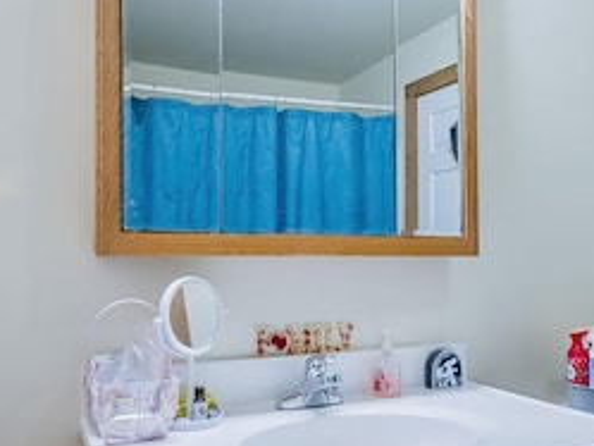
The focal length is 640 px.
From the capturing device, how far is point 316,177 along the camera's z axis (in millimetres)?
1533

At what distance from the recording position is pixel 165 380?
1239 mm

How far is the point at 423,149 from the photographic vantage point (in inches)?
65.1

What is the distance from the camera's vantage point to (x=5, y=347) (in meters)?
1.27

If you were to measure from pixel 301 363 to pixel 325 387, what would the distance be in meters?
0.09

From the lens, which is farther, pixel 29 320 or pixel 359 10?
pixel 359 10

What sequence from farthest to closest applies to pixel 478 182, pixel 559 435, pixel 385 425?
pixel 478 182
pixel 385 425
pixel 559 435

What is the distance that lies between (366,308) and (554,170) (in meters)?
0.73

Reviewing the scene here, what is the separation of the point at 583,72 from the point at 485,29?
373mm

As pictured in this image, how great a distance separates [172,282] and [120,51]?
496mm

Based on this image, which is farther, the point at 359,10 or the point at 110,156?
the point at 359,10

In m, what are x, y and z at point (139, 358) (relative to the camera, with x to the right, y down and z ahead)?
(-0.32, 0.28, 1.29)

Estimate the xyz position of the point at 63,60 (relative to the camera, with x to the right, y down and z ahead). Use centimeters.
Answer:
(-49, -33, 136)

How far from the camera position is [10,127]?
1309 mm

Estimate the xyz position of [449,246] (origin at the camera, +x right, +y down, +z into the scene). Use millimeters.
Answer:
(392, 64, 1641)

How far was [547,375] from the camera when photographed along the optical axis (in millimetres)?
1801

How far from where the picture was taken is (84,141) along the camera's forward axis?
1363mm

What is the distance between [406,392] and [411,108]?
718mm

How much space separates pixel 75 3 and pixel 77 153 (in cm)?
32

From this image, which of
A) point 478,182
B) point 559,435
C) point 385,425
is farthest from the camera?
point 478,182

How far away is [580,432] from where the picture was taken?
47.1 inches

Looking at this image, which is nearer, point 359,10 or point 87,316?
point 87,316

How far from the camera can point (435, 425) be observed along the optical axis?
1372 millimetres
